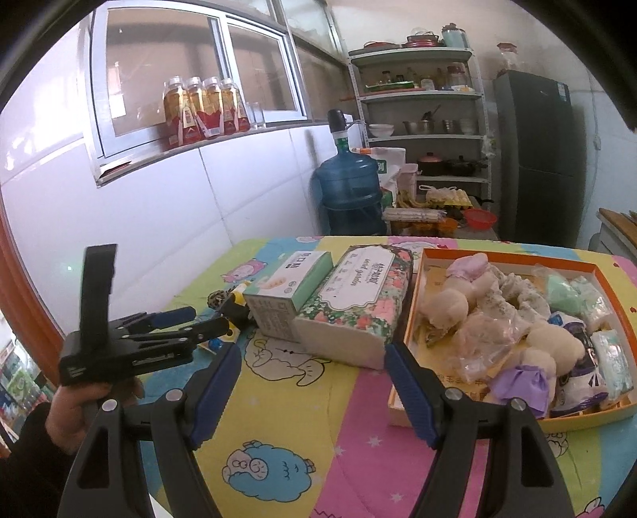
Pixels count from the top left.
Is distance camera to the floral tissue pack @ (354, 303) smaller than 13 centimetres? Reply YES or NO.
NO
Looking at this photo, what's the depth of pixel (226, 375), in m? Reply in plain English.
Seen from the camera, pixel (226, 375) lies at a depth of 0.094 metres.
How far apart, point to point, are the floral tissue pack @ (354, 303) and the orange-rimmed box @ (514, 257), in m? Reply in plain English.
The floral tissue pack @ (354, 303) and the orange-rimmed box @ (514, 257) sit about 0.237 metres from each other.
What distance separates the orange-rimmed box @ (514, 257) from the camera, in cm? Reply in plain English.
In camera coordinates, the orange-rimmed box @ (514, 257) has a depth of 24.3 centimetres.
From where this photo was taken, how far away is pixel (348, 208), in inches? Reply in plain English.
Relative to the camera, pixel (348, 208) sits at a depth of 39.0 inches.
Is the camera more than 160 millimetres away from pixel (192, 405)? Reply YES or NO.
NO
